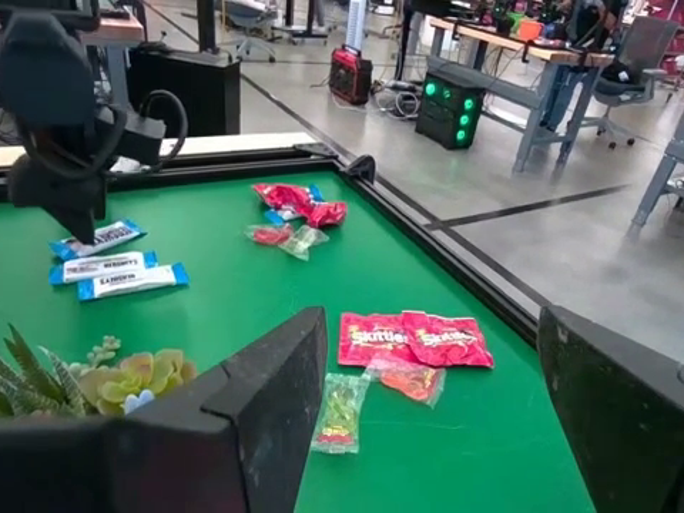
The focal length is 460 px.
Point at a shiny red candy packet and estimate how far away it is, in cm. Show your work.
Pixel: (445, 339)
Opposite edges: (407, 338), (484, 340)
Size in pixels = √((484 − 407)² + (340 − 338)²) = 77 px
Physical size ≈ 7.9 cm
Distance from the camera = focal length × physical size ÷ size in pixels = 460 × 7.9 ÷ 77 = 47.2 cm
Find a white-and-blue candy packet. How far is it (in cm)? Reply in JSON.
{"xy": [160, 277], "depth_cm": 47.4}
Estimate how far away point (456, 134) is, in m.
3.44
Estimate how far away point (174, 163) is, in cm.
69.0
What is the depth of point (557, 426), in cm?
39.7
